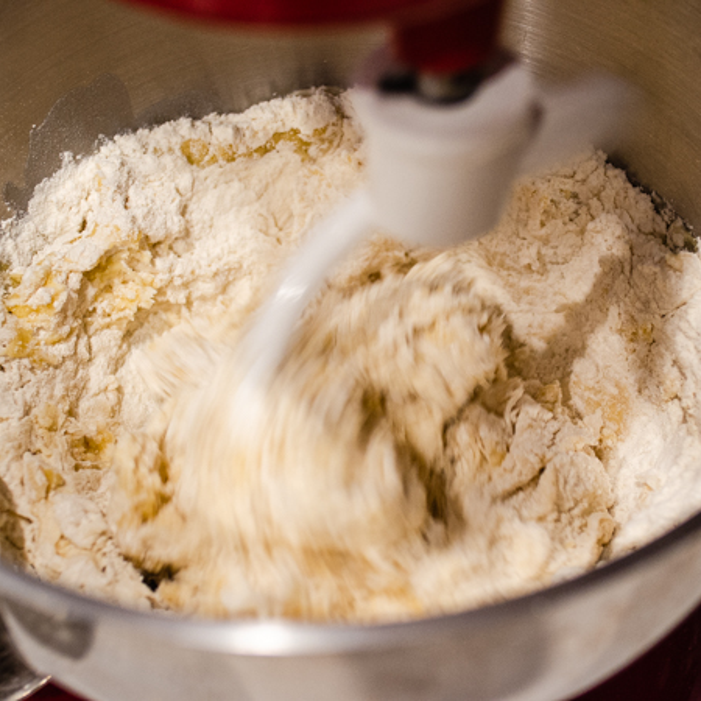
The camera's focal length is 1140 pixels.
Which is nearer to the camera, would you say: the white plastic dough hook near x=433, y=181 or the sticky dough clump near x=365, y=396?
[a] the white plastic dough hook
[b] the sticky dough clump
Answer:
a
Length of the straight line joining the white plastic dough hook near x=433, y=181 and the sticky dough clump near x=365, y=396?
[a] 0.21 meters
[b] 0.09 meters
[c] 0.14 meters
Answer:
b
